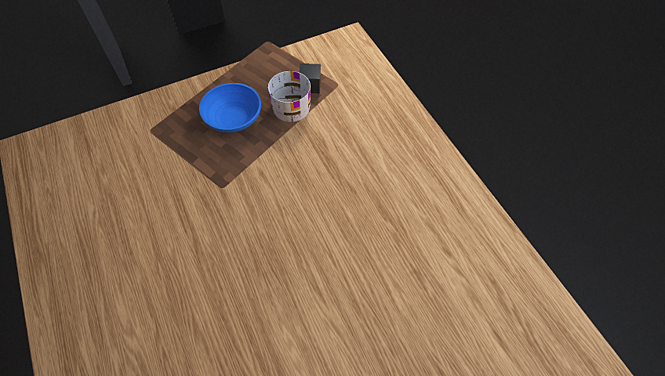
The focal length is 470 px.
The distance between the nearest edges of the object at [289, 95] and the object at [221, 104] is 2 cm.
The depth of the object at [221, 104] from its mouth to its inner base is 4 cm.
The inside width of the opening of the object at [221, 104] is 14 cm.
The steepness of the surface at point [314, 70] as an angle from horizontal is 0 degrees.
